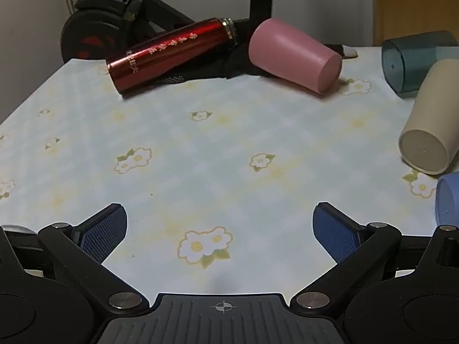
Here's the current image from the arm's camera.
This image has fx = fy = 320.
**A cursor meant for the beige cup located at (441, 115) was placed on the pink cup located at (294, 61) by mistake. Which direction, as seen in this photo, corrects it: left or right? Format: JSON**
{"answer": "right"}

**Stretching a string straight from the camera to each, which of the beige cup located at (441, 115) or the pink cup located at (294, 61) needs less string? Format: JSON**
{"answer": "the beige cup"}

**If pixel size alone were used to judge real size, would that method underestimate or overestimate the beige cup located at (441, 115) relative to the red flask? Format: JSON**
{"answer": "overestimate"}

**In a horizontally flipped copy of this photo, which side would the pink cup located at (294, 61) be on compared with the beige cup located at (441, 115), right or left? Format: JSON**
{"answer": "right"}

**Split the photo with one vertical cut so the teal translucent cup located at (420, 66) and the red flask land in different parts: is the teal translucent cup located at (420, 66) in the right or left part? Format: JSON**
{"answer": "right"}

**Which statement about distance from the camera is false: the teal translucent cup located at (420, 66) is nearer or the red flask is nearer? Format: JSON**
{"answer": "the red flask is nearer"}

